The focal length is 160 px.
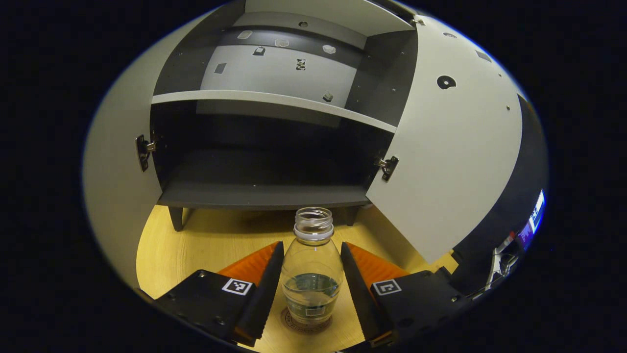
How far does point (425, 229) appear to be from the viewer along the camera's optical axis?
20.9 centimetres

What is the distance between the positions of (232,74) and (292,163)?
14.51 inches

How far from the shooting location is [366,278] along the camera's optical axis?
0.08m

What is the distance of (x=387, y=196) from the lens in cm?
29.9

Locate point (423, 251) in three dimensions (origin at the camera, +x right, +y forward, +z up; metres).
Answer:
(0.201, 0.202, -0.150)

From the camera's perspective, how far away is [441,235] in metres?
0.18

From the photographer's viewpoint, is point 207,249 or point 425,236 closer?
point 425,236

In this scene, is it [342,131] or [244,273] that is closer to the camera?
[244,273]

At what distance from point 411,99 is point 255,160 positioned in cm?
40.6

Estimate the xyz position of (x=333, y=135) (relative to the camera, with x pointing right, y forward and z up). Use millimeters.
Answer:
(70, 525, 173)

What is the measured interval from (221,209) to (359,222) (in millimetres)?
392

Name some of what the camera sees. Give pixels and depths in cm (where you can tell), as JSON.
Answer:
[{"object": "lit screen", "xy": [537, 211]}, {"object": "cabinet", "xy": [264, 193], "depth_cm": 28.3}, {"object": "round brown coaster", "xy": [294, 324]}]

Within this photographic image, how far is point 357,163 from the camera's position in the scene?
412mm

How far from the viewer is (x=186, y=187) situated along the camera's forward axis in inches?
8.98

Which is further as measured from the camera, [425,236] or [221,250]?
[221,250]

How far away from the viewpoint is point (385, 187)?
1.003 ft

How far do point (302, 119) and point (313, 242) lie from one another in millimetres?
439

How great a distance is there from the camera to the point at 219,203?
0.23 metres
